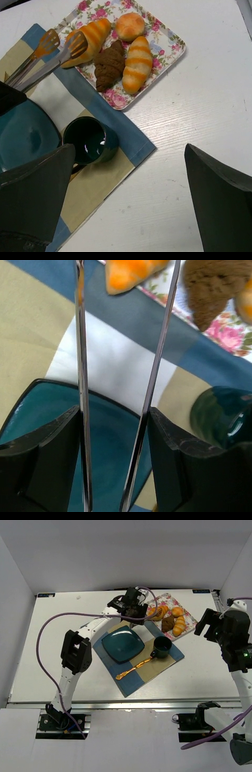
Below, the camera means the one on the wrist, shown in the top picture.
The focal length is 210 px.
From the viewpoint of this photo, the brown croissant @ (109, 64) is 44.6 cm away.
The round bun @ (129, 25) has a width of 6.9 cm.
The distance between the lens and the round bun @ (129, 25) is 46.3 cm.
